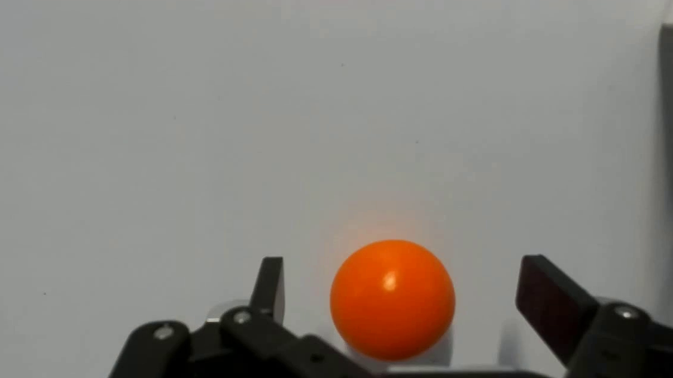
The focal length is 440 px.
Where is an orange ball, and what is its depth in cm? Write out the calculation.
Position in the image: (392, 293)
Opposite edges: (336, 327), (447, 272)
Span in pixels = √((447 − 336)² + (327 − 272)²) = 124 px
Physical span ≈ 4.9 cm
Depth = focal length × physical span / span in pixels = 440 × 4.9 / 124 = 17.4 cm
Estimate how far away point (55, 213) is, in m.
0.210
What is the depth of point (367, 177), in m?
0.192
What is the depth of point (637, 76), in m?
0.171
